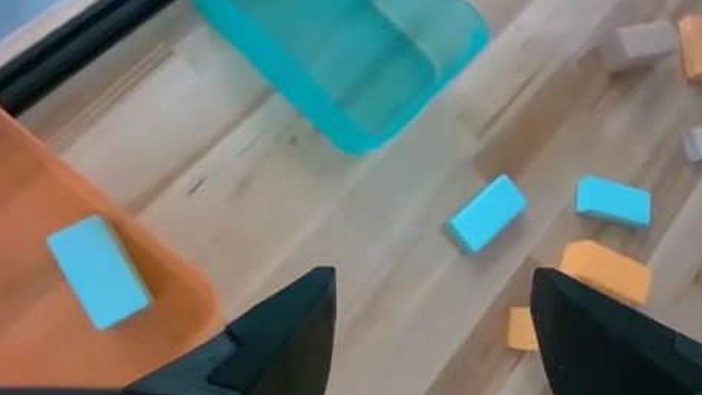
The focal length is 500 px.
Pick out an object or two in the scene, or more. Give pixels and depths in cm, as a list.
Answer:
- teal bin (333, 31): 38.8 cm

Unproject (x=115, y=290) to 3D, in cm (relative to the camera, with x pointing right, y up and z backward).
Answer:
(-13.2, -5.3, -29.4)

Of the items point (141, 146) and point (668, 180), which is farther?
point (668, 180)

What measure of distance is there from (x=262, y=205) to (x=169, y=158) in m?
0.068

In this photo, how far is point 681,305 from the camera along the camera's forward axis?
1.302ft

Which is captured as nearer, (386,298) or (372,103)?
(386,298)

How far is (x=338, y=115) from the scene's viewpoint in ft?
1.036

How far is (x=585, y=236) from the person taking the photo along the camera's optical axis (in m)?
0.394

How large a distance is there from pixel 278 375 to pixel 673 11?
1.819 ft

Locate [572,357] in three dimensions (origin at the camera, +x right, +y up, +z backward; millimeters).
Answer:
(39, -28, -85)

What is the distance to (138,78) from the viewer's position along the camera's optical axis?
0.354 meters

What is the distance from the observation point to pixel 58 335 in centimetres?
31.3

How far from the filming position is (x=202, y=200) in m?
0.345

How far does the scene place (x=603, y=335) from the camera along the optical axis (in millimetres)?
75

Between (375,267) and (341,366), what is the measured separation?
0.071m

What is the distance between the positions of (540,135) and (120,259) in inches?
12.62

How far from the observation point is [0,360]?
306 mm

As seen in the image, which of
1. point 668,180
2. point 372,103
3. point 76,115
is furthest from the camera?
point 668,180
